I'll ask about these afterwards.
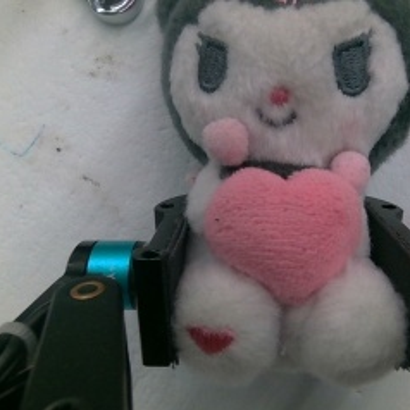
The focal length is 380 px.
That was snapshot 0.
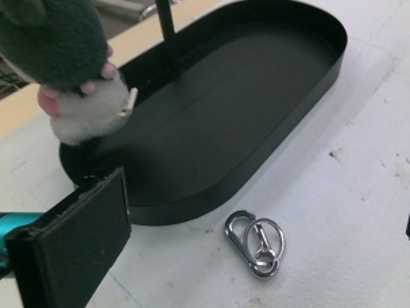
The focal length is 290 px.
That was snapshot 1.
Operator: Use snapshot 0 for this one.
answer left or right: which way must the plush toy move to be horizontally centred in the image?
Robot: Left
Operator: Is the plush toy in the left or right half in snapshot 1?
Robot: Left
